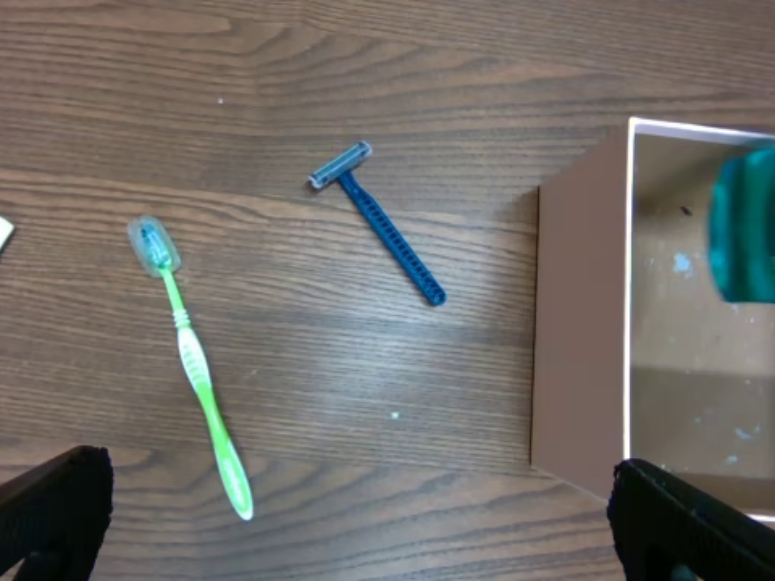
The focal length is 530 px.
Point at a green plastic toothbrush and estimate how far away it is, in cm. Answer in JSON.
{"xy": [150, 239], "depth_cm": 30.3}
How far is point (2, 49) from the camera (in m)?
0.33
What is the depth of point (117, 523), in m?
0.30
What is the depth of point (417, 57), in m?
0.36
